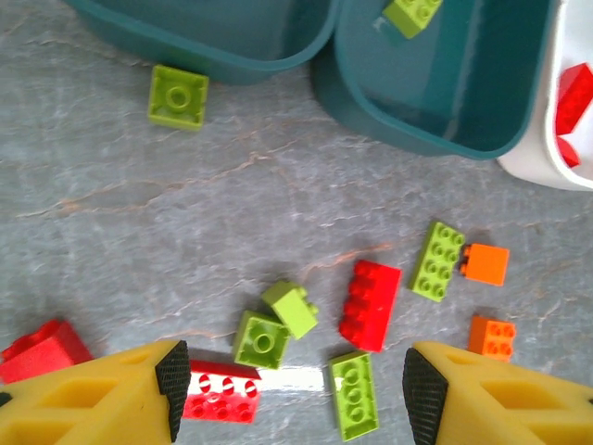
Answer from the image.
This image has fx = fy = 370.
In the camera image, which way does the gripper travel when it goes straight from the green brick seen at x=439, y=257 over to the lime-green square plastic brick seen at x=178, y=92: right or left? left
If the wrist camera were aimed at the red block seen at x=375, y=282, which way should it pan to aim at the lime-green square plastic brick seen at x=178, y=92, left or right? left
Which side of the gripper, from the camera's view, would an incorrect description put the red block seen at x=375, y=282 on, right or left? left
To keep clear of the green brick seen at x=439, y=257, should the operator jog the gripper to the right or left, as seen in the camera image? left
